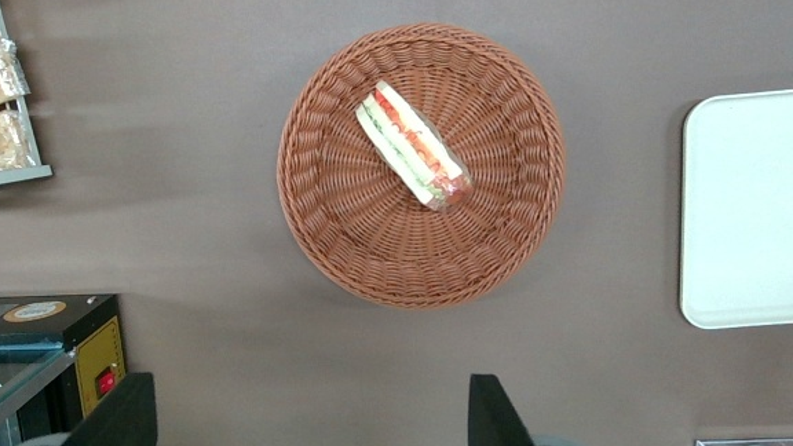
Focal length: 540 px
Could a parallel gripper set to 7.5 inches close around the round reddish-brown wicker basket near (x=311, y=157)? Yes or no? No.
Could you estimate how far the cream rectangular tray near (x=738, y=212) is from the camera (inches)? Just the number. 23.5
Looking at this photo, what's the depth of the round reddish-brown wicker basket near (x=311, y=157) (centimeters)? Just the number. 58.5
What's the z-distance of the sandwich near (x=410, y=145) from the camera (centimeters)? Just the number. 50.3
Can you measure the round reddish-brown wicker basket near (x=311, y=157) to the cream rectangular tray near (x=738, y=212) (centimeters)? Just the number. 48.3
